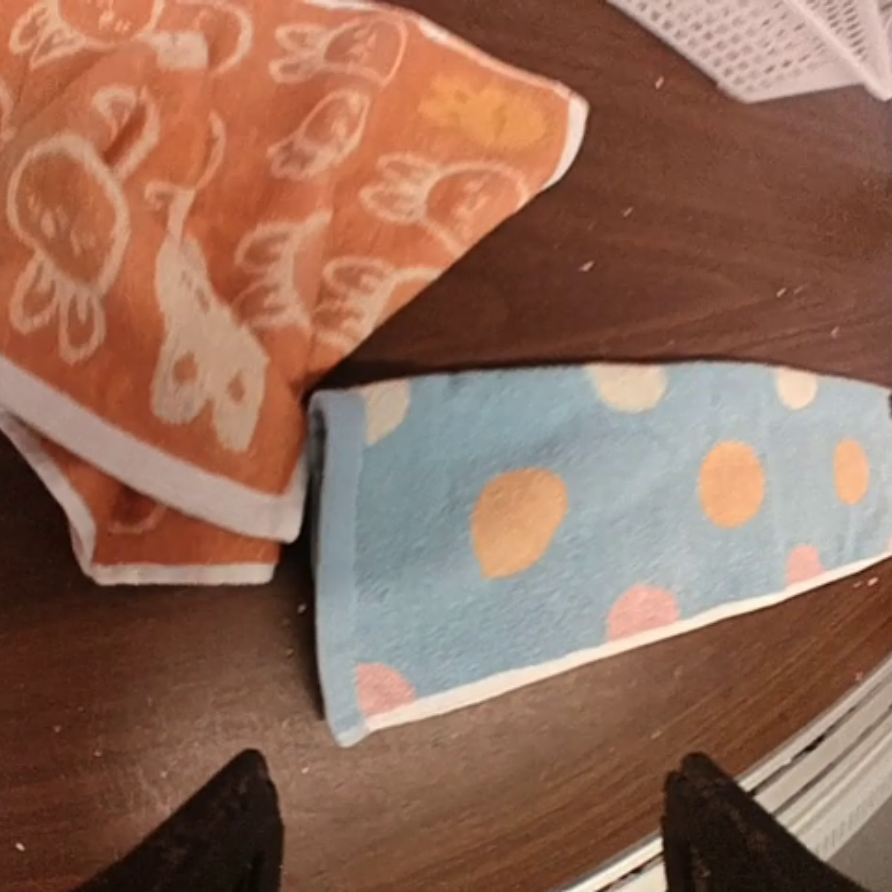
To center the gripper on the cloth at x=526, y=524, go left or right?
Right
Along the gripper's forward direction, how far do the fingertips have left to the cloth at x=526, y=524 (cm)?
15.1 cm
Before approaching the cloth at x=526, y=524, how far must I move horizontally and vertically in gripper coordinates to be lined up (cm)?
2.1 cm right, 3.6 cm down
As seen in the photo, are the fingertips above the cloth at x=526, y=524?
No
